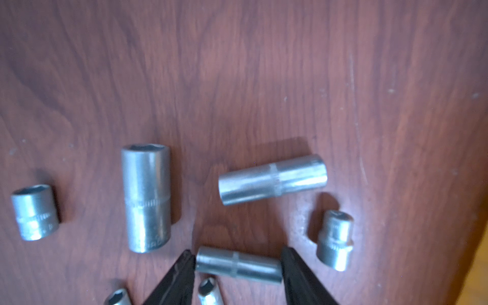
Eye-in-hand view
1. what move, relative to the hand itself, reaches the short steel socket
right: 46 mm; up: 17 mm; back: 6 mm
